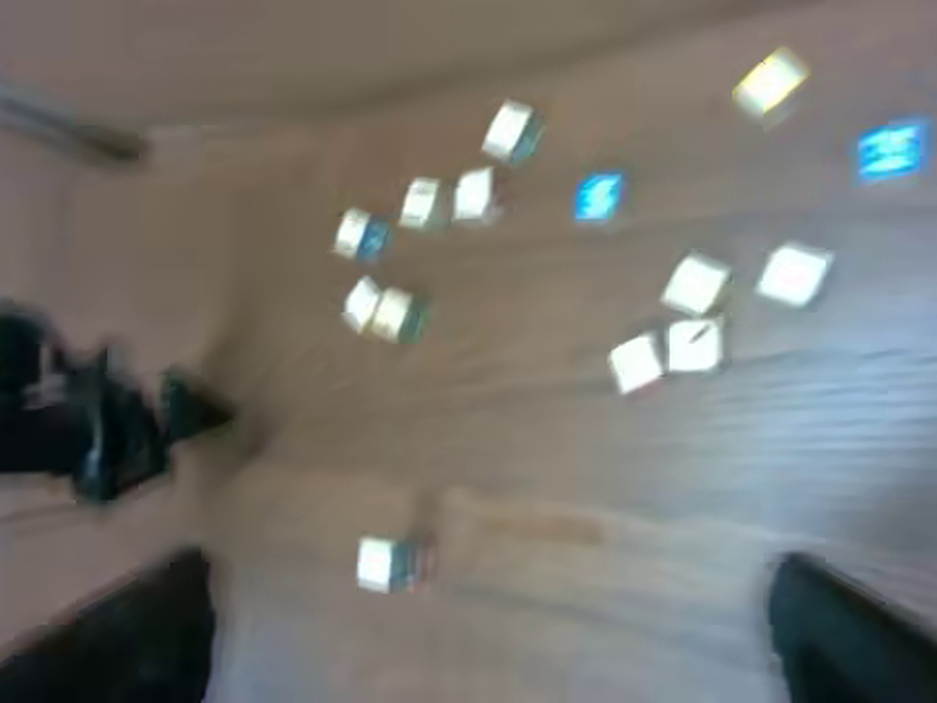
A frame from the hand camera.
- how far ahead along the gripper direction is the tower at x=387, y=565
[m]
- ~0.314m
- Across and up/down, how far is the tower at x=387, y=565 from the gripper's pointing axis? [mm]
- 98mm to the left / 294mm down
